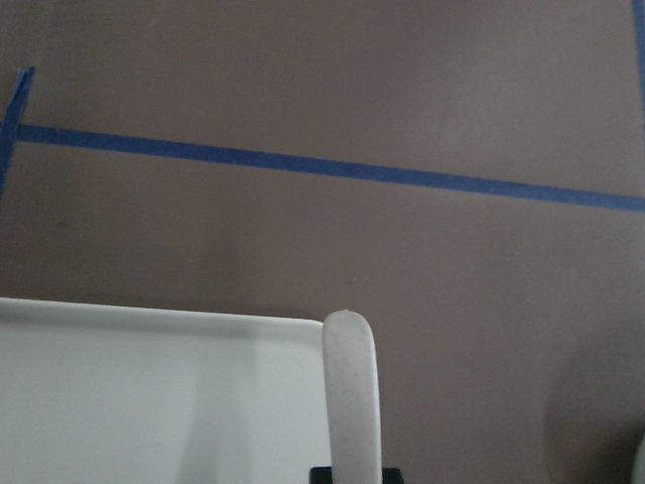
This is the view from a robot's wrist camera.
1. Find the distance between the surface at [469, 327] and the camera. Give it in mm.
273 mm.
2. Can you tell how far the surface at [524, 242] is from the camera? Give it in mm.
288 mm.
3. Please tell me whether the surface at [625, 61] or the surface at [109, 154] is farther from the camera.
The surface at [625, 61].
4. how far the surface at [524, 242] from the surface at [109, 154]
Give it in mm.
252 mm.
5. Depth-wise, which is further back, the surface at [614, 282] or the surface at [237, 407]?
The surface at [614, 282].
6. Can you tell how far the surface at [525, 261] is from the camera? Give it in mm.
286 mm.
